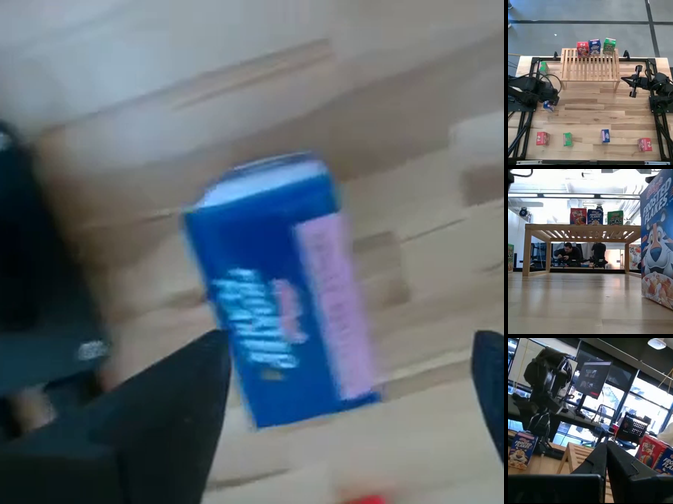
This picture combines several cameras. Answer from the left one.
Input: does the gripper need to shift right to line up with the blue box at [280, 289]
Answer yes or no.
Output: No
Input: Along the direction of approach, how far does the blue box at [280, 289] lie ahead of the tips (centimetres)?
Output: 2.9
